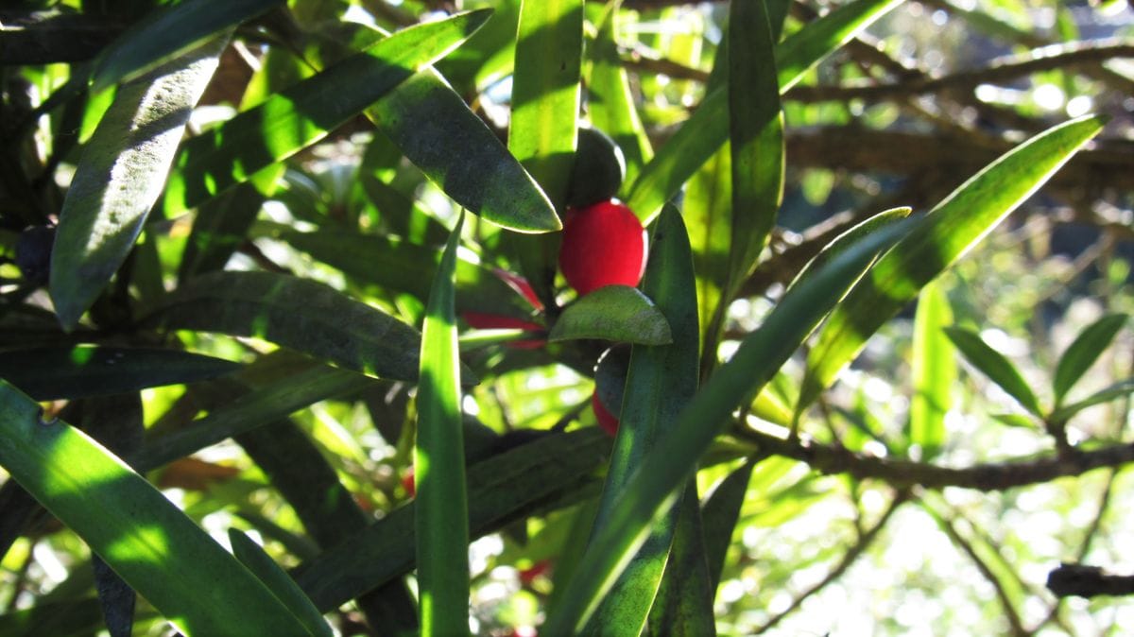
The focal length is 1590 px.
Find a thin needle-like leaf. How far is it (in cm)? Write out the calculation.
Pixel: (441, 462)
Edge pixels: (441, 632), (461, 215)
Size in the image = sqrt((461 - 441)**2 + (632 - 215)**2) = 417 px
Physical size ~ 4.7 cm
Depth = focal length * physical size / size in the image = 1590 * 4.7 / 417 = 17.9 cm
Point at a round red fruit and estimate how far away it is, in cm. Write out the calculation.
Pixel: (602, 248)
Edge pixels: (574, 288), (628, 209)
Size in the image = sqrt((628 - 574)**2 + (288 - 209)**2) = 96 px
Physical size ~ 1.3 cm
Depth = focal length * physical size / size in the image = 1590 * 1.3 / 96 = 21.5 cm
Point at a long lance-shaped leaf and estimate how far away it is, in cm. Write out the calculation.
Pixel: (651, 417)
Edge pixels: (624, 631), (678, 214)
Size in the image = sqrt((678 - 624)**2 + (631 - 214)**2) = 420 px
Physical size ~ 5.1 cm
Depth = focal length * physical size / size in the image = 1590 * 5.1 / 420 = 19.3 cm
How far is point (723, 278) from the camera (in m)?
0.220
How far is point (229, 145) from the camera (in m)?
0.215
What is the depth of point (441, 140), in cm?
19.5
